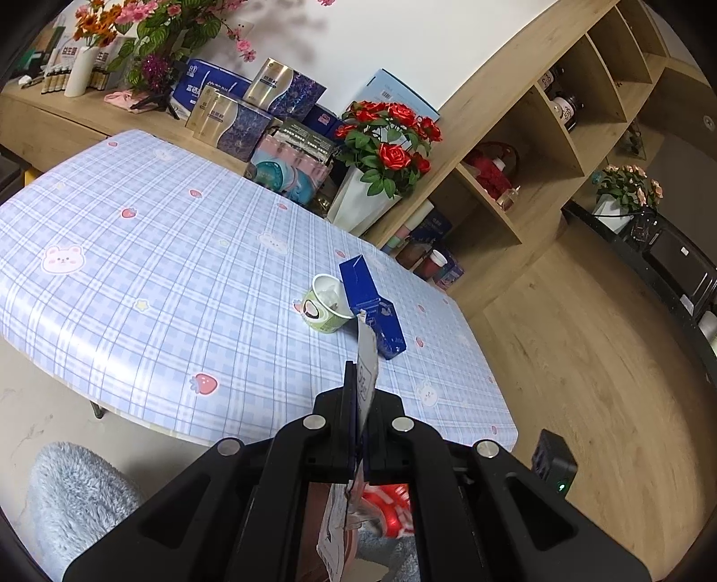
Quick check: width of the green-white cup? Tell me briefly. Roughly 8.4 cm.
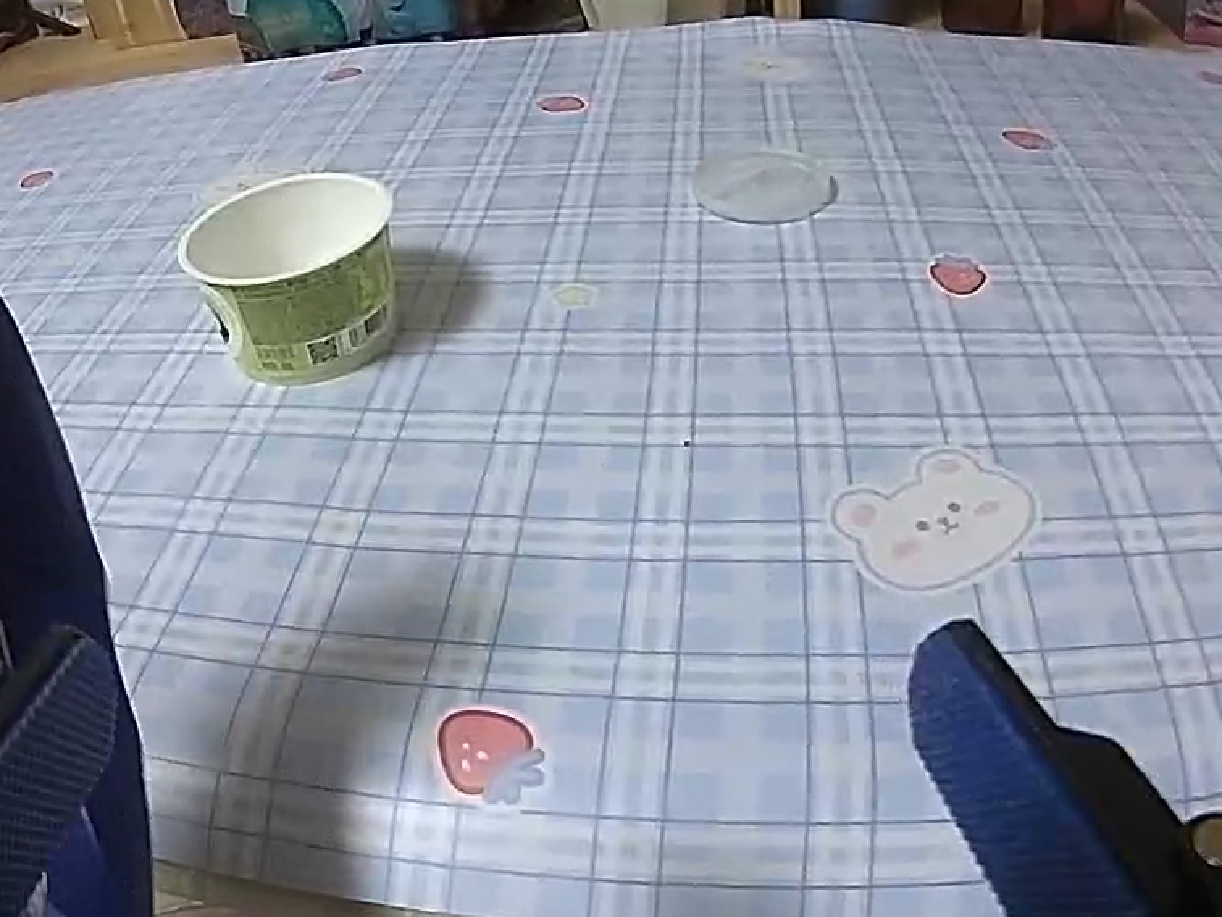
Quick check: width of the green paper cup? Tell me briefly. Roughly 7.4 cm.
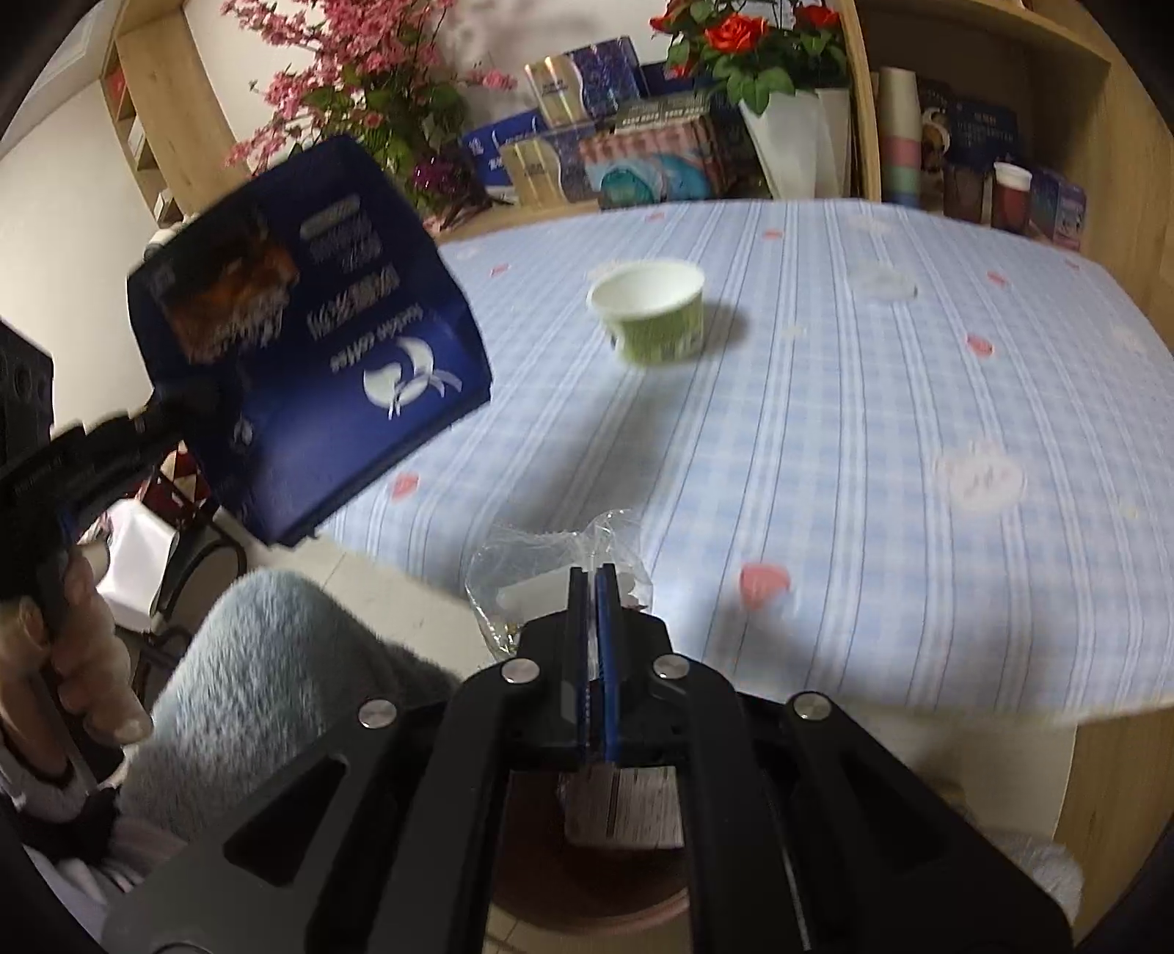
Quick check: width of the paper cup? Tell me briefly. Roughly 7.5 cm.
